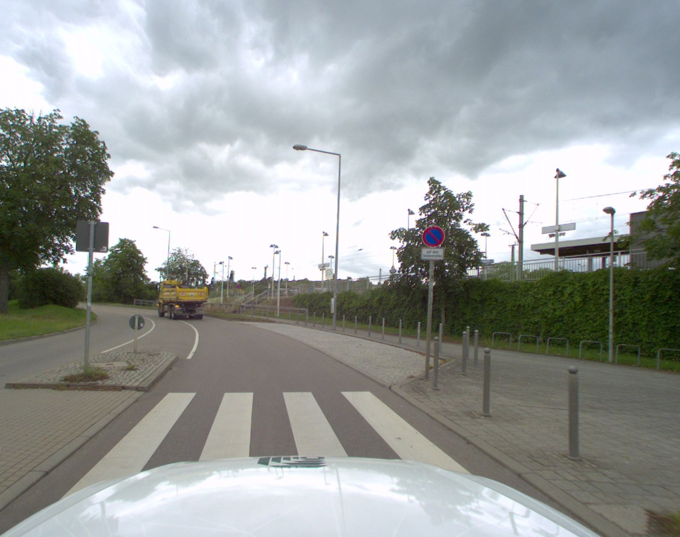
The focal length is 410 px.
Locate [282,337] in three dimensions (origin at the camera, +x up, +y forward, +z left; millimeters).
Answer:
(-2994, 17465, 2602)

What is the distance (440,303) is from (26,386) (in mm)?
22210

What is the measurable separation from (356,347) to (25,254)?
2533cm

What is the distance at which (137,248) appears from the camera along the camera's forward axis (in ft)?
221

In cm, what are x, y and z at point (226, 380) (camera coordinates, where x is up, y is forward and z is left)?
(-221, 778, 231)

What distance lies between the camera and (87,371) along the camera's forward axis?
6777mm

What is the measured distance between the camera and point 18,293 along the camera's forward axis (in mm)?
37640

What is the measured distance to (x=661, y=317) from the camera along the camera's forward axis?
1920cm

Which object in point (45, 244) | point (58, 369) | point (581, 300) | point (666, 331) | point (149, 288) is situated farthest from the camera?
point (149, 288)

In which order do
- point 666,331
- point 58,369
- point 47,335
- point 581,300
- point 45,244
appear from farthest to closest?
point 45,244 > point 581,300 > point 666,331 > point 47,335 > point 58,369

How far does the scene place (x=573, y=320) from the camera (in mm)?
21690

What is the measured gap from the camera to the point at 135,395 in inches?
248

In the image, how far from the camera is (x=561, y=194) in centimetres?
2407

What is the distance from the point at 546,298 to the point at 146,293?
204 feet

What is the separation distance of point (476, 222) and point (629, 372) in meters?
13.1

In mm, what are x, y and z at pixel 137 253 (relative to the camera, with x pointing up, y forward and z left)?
(2560, 66394, 34928)

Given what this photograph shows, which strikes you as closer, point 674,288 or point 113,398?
point 113,398

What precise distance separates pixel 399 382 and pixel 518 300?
1829 centimetres

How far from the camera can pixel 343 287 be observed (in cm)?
3531

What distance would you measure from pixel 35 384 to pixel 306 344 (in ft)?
31.3

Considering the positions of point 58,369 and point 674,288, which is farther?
point 674,288

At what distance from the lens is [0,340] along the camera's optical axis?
12.8 metres

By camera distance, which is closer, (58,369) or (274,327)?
(58,369)
